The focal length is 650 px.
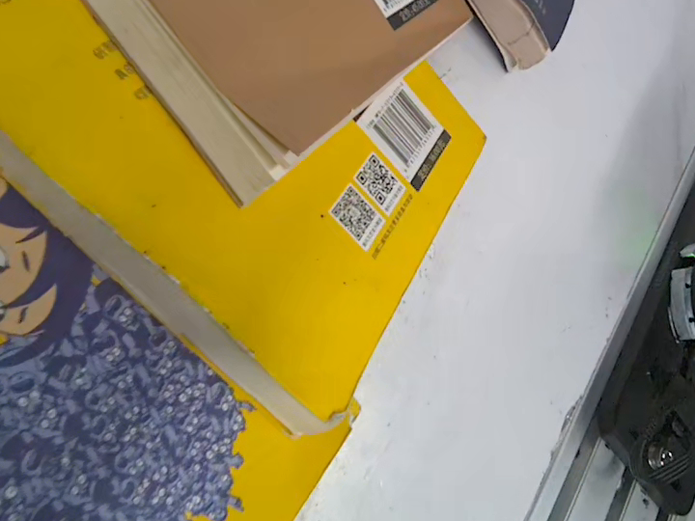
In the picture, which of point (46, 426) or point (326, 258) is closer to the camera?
point (46, 426)

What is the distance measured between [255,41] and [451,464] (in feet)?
0.543

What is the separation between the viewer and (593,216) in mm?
322

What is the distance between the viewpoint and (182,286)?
17.4 centimetres

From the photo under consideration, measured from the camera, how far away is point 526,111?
1.012 ft

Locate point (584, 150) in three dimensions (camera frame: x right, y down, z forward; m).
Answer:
(0.126, -0.054, 0.326)

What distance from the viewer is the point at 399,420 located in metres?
0.251

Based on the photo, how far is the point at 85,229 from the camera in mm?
171

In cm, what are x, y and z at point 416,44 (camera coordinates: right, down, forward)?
(2.8, -7.7, 23.9)

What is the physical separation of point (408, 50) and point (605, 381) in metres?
0.180

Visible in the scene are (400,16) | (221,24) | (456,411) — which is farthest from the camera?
(456,411)

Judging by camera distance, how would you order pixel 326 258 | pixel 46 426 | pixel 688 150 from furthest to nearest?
pixel 688 150
pixel 326 258
pixel 46 426

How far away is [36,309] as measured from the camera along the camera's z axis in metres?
0.168

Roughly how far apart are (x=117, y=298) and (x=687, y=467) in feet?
0.900

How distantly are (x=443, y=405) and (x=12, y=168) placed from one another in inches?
6.67

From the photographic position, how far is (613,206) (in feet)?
1.087

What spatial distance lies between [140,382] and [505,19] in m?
0.206

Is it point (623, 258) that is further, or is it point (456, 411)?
point (623, 258)

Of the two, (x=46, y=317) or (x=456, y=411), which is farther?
(x=456, y=411)

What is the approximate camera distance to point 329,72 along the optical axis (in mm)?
206

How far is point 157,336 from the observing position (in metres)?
0.186

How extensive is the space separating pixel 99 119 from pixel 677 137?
33.2 cm

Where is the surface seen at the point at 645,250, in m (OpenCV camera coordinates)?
(0.164, -0.005, 0.339)
